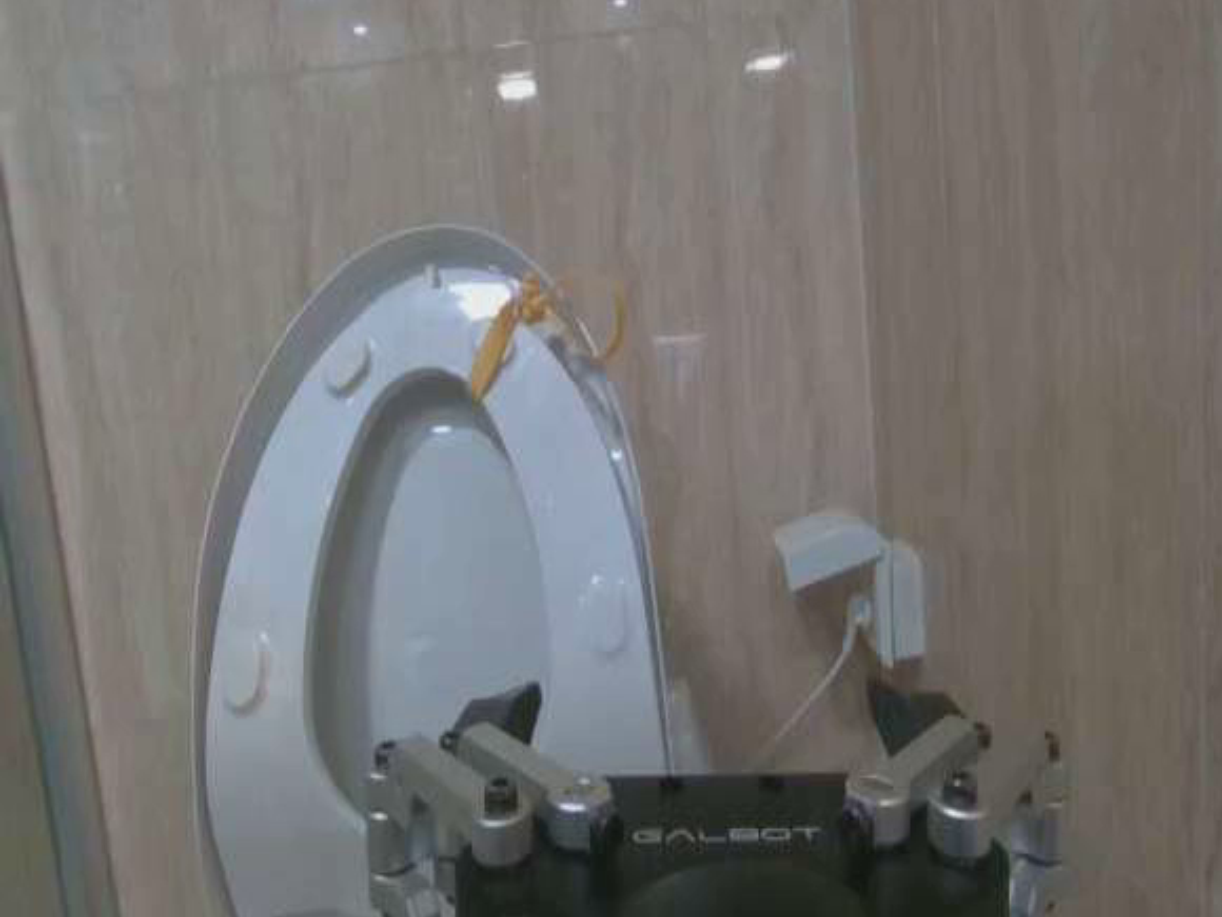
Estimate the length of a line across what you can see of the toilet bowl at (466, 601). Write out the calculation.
True size ~ 36.4 cm
Endpoints: (197, 625), (651, 585)
Size in pixels = sqrt((651 - 197)**2 + (625 - 585)**2) = 456 px
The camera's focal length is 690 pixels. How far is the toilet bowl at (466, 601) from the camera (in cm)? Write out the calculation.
Distance from the camera = focal length * true size / size in pixels = 690 * 36.4 / 456 = 55.1 cm
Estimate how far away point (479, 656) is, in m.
0.604
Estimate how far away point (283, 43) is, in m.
0.841
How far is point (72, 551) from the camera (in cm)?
87.5
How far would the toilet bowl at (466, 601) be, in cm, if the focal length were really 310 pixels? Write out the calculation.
Distance from the camera = focal length * true size / size in pixels = 310 * 36.4 / 456 = 24.7 cm
